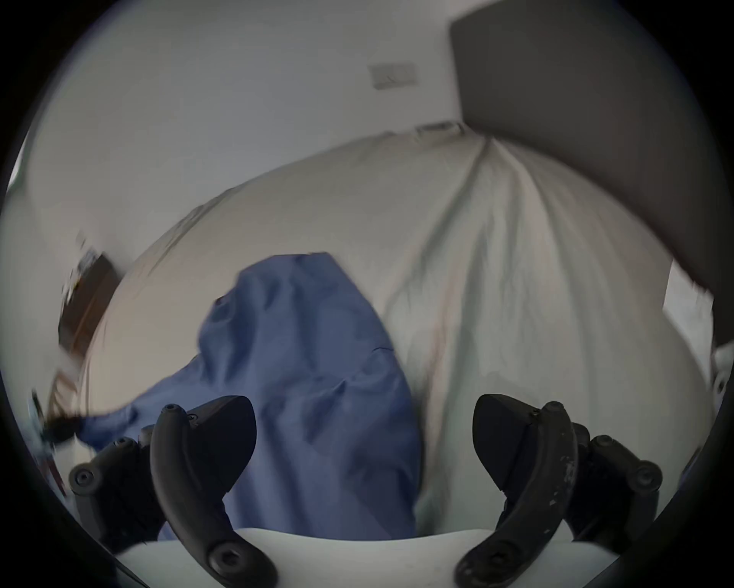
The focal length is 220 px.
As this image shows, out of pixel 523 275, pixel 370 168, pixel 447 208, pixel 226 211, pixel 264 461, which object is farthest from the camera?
pixel 226 211

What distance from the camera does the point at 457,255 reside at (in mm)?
190

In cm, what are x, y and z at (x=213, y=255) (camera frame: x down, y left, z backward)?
(-7.6, 30.1, -35.1)

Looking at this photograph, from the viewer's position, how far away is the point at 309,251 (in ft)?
0.846

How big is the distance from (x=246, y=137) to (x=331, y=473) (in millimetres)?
989

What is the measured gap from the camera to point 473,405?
111 millimetres

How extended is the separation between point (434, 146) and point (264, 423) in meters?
0.605

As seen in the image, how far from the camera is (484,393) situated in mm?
114

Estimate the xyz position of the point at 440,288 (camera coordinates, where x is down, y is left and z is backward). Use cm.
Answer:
(-0.5, -6.1, -17.3)

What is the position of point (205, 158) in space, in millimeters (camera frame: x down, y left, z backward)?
(-568, 675, -617)

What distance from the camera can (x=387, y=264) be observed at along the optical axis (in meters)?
0.208

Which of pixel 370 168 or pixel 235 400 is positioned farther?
pixel 370 168

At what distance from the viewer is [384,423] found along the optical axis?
114 mm

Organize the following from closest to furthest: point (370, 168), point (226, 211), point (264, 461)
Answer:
point (264, 461) → point (370, 168) → point (226, 211)

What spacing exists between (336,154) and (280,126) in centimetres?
31.3

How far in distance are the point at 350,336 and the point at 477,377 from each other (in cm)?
9.5

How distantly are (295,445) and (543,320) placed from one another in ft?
0.656

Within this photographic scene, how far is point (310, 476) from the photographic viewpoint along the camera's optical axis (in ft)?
0.343

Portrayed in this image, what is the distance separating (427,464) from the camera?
0.316ft

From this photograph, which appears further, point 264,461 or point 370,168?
point 370,168

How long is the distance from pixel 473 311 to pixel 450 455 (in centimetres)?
10.2

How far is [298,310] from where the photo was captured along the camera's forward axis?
19.4cm

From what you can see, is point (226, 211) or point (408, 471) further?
point (226, 211)
